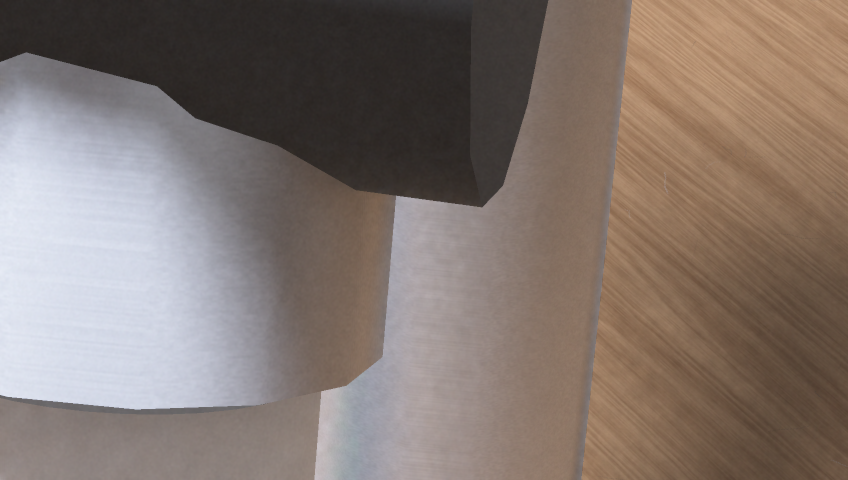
sensor-to-point at (x=793, y=14) distance - 52.0 inches
proximity winner the point at (x=824, y=249) vs the point at (x=339, y=320) - the point at (x=339, y=320)
the point at (x=290, y=244) z-depth - 14.1 inches
camera-to-point at (x=419, y=168) distance - 13.8 inches
